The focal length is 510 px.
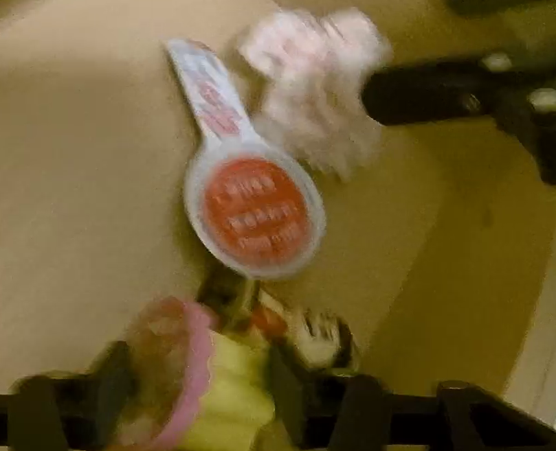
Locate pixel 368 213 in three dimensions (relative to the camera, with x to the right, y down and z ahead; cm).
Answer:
(4.3, -0.6, 24.2)

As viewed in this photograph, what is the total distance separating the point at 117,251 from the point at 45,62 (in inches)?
3.21

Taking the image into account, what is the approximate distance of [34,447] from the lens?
0.069 m

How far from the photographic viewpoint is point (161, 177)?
19.5 cm

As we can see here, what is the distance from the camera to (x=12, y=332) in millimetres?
150

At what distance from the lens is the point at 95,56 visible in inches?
7.59

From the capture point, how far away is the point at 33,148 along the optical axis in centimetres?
17.0

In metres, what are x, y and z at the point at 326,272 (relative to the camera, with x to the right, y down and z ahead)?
(0.021, 0.020, 0.221)

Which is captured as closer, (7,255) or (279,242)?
(7,255)

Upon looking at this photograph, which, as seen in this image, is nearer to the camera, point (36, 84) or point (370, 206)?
point (36, 84)

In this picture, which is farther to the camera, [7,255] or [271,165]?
[271,165]

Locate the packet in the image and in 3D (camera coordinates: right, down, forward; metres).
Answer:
(250, 201), at (-0.011, -0.009, 0.199)

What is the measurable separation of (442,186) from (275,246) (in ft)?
0.399

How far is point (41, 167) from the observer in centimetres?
17.0

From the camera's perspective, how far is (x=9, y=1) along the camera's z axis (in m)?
0.182

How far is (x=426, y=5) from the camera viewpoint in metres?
0.232

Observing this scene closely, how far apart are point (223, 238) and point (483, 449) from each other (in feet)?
0.437

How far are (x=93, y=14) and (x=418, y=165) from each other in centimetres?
17.8

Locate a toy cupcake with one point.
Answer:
[229,400]
